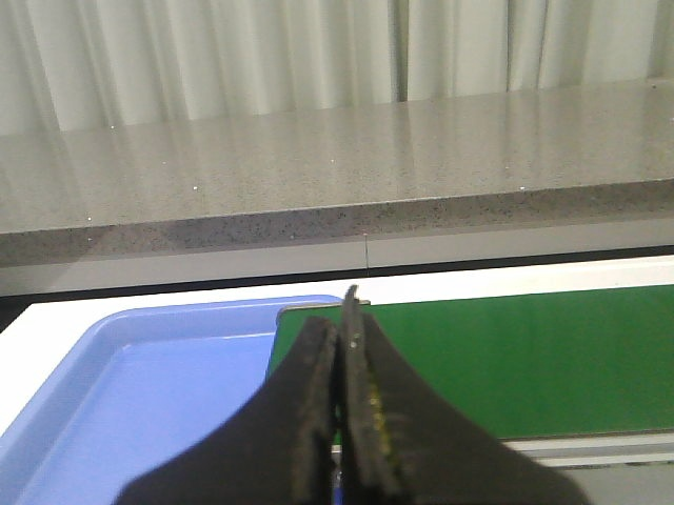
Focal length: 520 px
<question>Is the distance from the camera to pixel (222, 437) greater than the distance to pixel (533, 54)?</question>
<answer>no</answer>
<question>From the camera's point of view, which is nearer: pixel (57, 430) or pixel (152, 129)?</question>
<answer>Pixel (57, 430) is closest.</answer>
<question>distance camera pixel (25, 35)</question>
<answer>It's 1.109 metres away.</answer>
